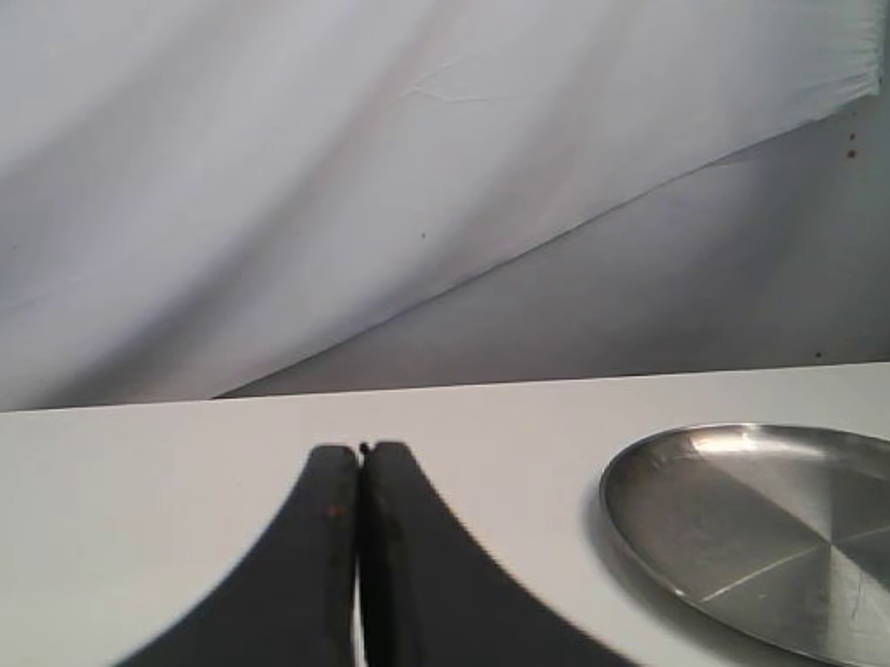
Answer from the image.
**Question:** What is the remaining forward travel for the fingers to reach the plate seen at column 774, row 533 in mm?
**Answer:** 241 millimetres.

**Question:** gripper to the plate seen at column 774, row 533: go left or go right?
**Answer:** Right.

